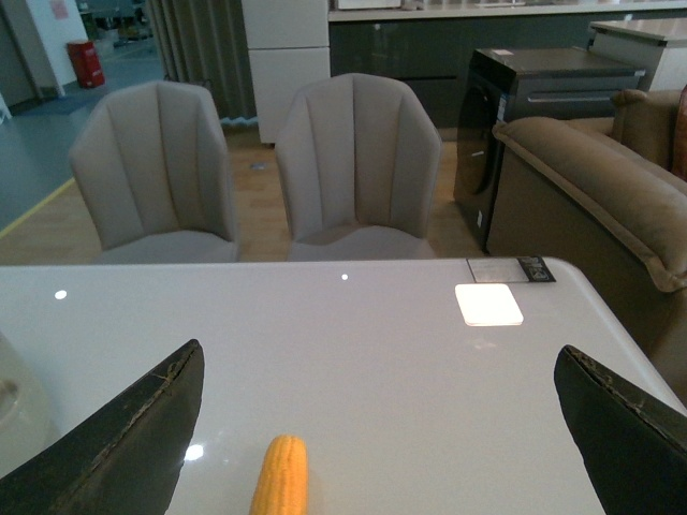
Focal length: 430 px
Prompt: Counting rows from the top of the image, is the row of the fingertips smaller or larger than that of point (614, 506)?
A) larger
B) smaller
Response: B) smaller

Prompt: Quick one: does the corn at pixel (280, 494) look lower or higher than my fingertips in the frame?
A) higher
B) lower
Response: B) lower

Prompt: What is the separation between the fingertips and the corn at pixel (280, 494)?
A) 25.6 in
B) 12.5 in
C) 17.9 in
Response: B) 12.5 in

